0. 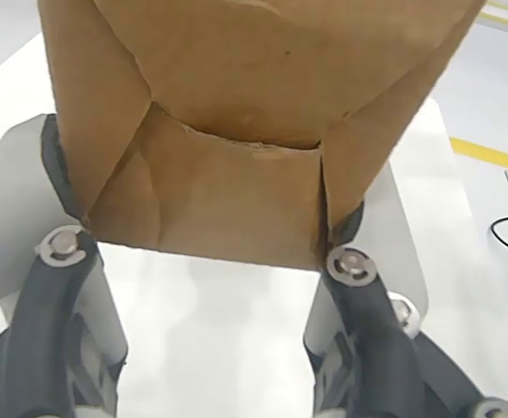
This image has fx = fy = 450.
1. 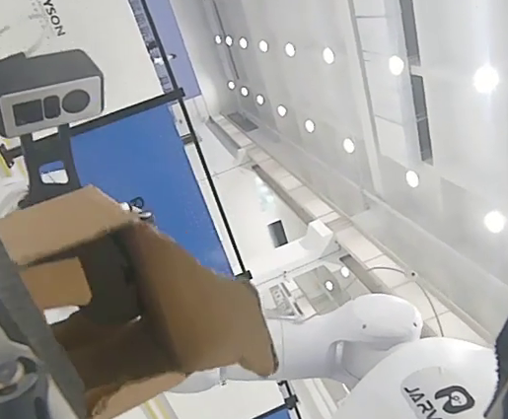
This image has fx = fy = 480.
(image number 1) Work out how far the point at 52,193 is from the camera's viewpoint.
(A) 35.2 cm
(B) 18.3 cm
(A) 35.2 cm

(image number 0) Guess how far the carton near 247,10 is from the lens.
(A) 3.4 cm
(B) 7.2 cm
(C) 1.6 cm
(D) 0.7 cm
(B) 7.2 cm

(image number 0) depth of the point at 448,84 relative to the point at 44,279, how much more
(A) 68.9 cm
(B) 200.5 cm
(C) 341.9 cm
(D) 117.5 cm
(B) 200.5 cm

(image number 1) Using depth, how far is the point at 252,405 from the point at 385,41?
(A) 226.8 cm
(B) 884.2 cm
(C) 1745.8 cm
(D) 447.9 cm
(D) 447.9 cm

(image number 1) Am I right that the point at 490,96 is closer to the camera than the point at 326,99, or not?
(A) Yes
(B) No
(A) Yes

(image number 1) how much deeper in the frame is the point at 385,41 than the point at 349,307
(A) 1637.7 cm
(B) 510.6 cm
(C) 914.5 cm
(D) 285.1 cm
(B) 510.6 cm

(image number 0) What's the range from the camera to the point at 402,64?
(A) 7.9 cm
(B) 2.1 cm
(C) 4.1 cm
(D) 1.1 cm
(A) 7.9 cm

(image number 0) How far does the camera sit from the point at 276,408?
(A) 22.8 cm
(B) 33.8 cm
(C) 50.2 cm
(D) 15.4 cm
(B) 33.8 cm

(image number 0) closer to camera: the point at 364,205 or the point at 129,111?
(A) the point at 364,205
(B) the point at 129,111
(B) the point at 129,111

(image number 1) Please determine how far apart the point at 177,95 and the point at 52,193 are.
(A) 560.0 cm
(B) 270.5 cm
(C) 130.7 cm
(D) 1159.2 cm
(B) 270.5 cm

